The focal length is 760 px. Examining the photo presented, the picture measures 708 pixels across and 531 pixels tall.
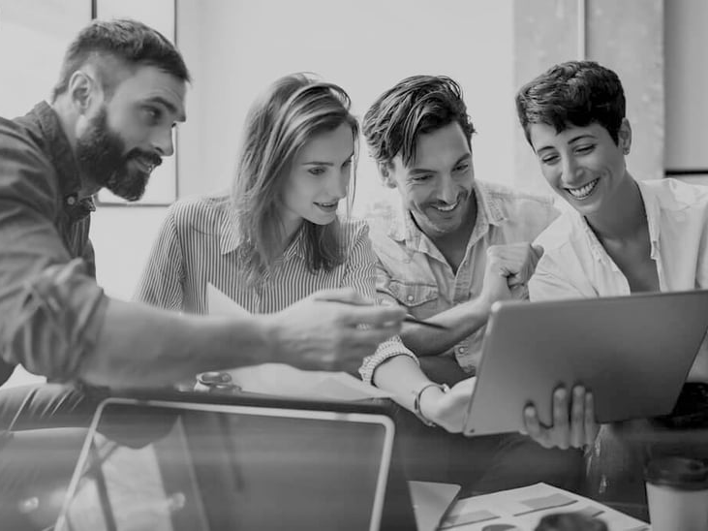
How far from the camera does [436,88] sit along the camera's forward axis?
42.3 inches

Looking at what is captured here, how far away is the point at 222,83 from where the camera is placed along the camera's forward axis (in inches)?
72.2

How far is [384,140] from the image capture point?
42.2 inches

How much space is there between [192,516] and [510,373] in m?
0.26

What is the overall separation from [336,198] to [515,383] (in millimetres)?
343

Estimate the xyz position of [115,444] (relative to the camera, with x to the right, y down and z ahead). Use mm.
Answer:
(-175, 131, 556)

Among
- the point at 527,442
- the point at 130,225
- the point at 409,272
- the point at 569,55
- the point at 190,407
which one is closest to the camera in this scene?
the point at 190,407

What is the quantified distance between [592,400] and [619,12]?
4.30 feet

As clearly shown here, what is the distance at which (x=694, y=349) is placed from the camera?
643mm

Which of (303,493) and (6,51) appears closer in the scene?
(303,493)

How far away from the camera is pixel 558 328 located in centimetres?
57

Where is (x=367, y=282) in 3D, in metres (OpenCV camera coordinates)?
(0.02, 0.02, 0.94)

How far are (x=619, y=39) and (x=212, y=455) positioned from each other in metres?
1.48

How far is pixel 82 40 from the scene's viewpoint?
602mm

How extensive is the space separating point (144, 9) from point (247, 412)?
1.36m

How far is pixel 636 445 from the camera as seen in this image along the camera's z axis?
0.89 m

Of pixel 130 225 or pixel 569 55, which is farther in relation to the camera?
pixel 569 55

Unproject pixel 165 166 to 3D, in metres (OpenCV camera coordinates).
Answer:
(-0.47, -0.25, 1.90)

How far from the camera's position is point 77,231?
68cm

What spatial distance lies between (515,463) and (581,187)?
14.3 inches

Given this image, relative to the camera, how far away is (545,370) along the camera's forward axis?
0.61 meters

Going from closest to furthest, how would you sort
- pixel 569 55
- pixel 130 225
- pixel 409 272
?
pixel 409 272, pixel 130 225, pixel 569 55

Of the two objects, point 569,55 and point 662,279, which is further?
point 569,55
